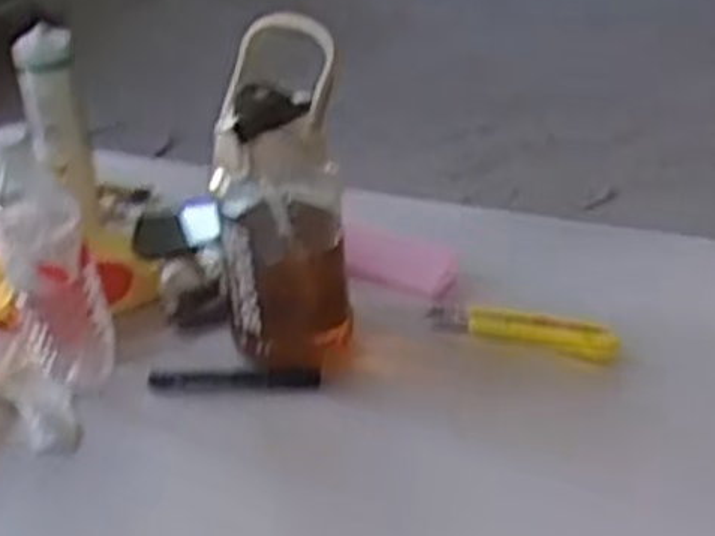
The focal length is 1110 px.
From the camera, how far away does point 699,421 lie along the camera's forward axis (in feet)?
2.998

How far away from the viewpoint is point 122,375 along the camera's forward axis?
3.135 ft

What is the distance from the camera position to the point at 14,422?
91.6 centimetres

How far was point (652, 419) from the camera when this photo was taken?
2.988 feet

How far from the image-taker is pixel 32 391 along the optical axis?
0.936m

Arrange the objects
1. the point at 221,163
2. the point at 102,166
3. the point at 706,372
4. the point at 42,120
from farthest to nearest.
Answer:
the point at 102,166 > the point at 42,120 > the point at 706,372 > the point at 221,163

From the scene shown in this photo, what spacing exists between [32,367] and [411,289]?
0.342 metres

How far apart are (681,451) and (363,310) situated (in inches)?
12.13

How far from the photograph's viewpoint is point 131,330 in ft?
3.242

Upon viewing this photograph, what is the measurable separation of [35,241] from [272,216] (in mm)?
187

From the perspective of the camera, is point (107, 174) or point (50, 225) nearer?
point (50, 225)

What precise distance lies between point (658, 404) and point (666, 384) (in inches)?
1.07

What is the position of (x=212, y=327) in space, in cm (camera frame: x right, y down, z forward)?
(-13.2, 5.4, 101.6)

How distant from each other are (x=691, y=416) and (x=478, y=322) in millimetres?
196

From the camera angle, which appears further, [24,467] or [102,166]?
[102,166]

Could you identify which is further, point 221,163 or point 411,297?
point 411,297

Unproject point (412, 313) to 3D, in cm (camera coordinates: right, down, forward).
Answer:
(5.1, 4.2, 102.6)

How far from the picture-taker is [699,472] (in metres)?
0.900

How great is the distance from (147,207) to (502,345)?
17.72 inches

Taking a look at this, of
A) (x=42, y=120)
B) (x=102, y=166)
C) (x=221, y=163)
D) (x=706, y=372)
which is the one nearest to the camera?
(x=221, y=163)

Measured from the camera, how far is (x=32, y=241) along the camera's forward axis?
88.0 centimetres

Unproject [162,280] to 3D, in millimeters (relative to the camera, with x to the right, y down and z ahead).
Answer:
(-180, 12, 1031)

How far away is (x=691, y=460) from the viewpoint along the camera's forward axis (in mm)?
902
